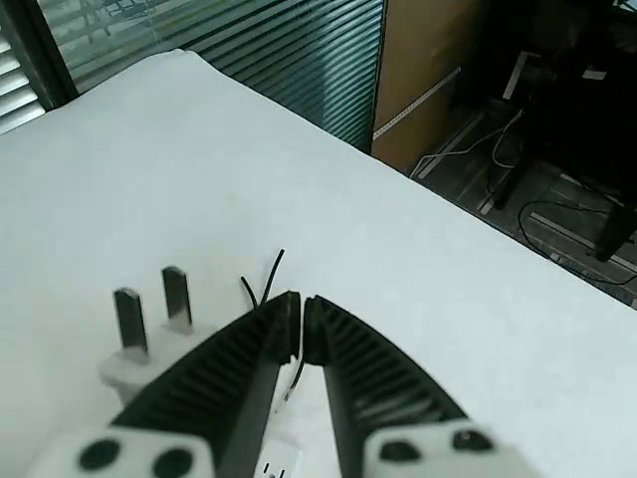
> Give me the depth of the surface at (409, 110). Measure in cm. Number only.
132.4
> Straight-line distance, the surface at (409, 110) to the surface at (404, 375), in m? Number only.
1.312
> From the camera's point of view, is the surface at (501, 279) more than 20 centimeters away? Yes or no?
yes
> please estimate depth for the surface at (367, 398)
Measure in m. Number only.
0.092
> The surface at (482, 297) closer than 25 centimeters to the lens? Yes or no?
no
